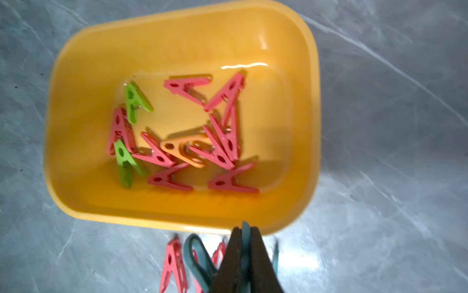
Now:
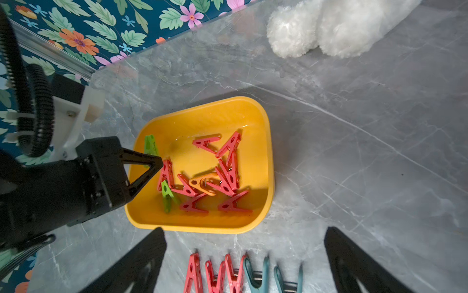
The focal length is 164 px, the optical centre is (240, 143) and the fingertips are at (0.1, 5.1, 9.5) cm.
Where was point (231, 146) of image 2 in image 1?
[229, 96]
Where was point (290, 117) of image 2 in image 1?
[323, 60]
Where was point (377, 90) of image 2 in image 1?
[458, 31]
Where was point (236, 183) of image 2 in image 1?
[237, 151]
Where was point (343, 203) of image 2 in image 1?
[383, 185]
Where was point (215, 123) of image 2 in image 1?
[202, 56]
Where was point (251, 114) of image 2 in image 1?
[272, 40]
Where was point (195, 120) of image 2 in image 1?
[169, 43]
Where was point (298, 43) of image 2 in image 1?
out of view
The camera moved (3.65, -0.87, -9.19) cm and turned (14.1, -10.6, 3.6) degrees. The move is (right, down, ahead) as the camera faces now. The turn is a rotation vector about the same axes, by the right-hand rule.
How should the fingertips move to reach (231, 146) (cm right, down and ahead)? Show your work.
In image 1: (229, 96)
Lens distortion: small
With the camera's turn undone = (229, 96) rotated by (-14.1, 10.6, -3.6) degrees = (258, 137)
Disparity in x = 258 - 231 = 27 px
Pixels from centre = 258 - 240 = 18 px
Depth = (focal length * move right - pixels from centre * move ahead) / disparity = (164 * 3.65 - 18 * (-9.19)) / 27 = (598.6 - (-165.42)) / 27 = 764.02 / 27 = 28.3 cm
Right of the camera = (x - centre x) * depth / focal length = (231 - 240) * 28.3 / 164 = -1.6 cm
Down from the camera = (y - centre y) * depth / focal length = (146 - 143) * 28.3 / 164 = 0.5 cm
From the fingertips = (right, down, depth) - fingertips = (-1.6, 0.5, 28.3) - (0.1, 5.1, 9.5) = (-1.7, -4.6, 18.8) cm
Between the fingers? no
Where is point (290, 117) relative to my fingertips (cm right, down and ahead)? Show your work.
In image 1: (323, 60)
Lens distortion: small
With the camera's turn undone = (323, 60) rotated by (-14.1, 10.6, -3.6) degrees = (350, 94)
Disparity in x = 350 - 290 = 60 px
Pixels from centre = 350 - 240 = 110 px
Depth = (focal length * move right - pixels from centre * move ahead) / disparity = (164 * 3.65 - 110 * (-9.19)) / 60 = (598.6 - (-1010.9)) / 60 = 1609.5 / 60 = 26.8 cm
Right of the camera ≈ 8.2 cm
Down from the camera ≈ -3.8 cm
From the fingertips = (right, down, depth) - fingertips = (8.2, -3.8, 26.8) - (0.1, 5.1, 9.5) = (8.1, -8.9, 17.3) cm
Between the fingers? no
